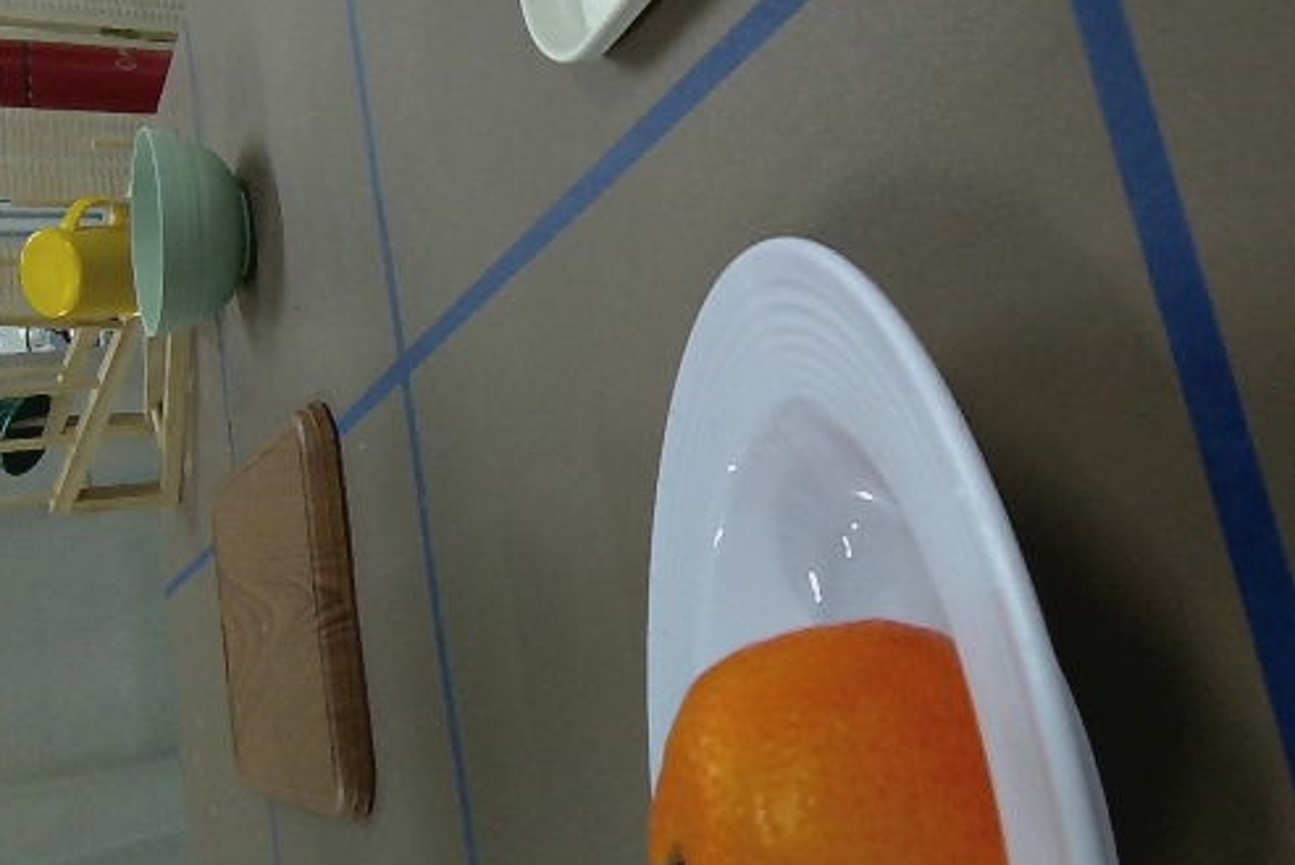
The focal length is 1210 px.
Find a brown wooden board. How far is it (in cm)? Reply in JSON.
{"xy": [279, 516], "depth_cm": 68.9}
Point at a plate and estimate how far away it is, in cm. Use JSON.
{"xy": [823, 485], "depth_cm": 24.8}
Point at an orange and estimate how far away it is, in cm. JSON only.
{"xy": [823, 811], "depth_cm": 15.8}
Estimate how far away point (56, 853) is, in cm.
154.6
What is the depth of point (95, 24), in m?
1.769
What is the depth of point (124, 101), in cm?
122.1
